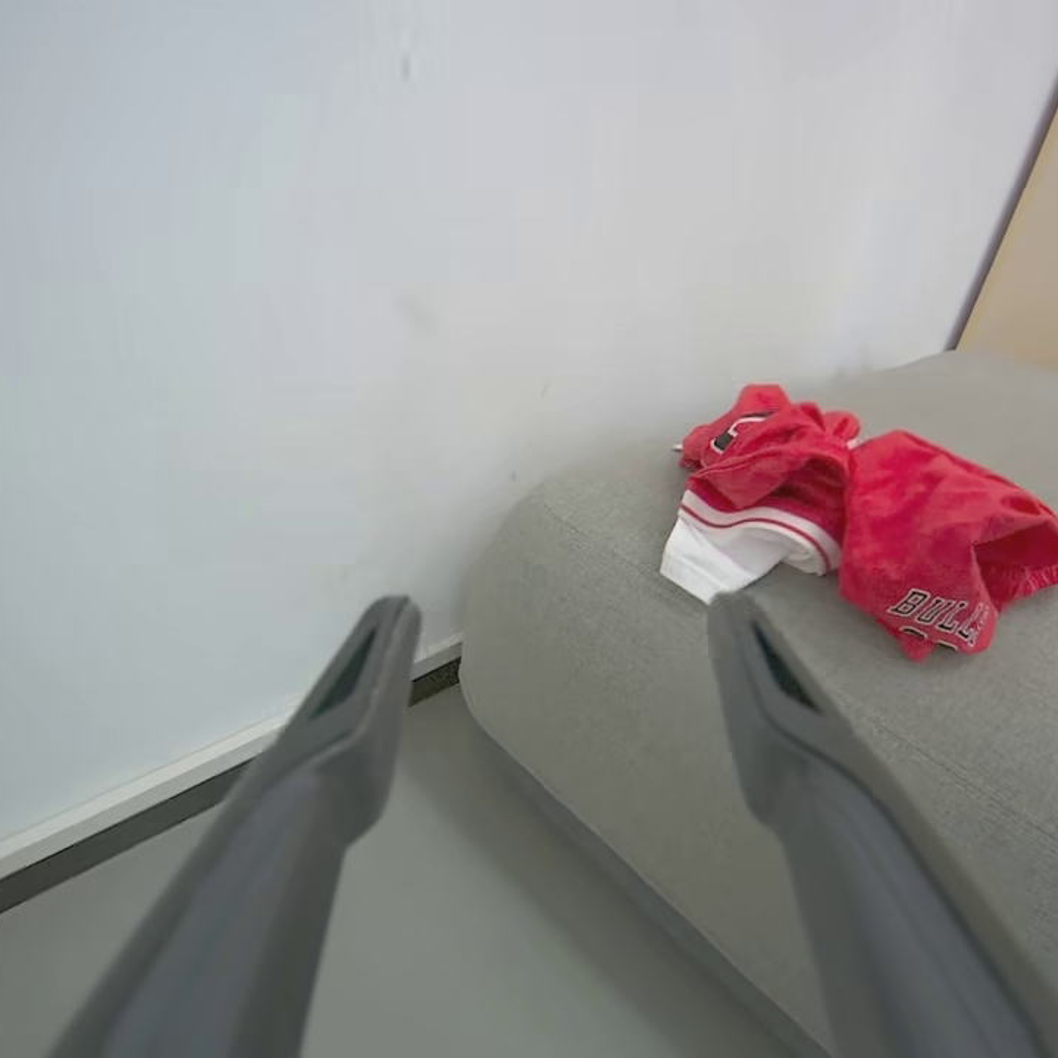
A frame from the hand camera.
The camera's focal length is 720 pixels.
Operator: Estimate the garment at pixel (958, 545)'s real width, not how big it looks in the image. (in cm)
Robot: 13.2
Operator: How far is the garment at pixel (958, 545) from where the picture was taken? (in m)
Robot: 0.389
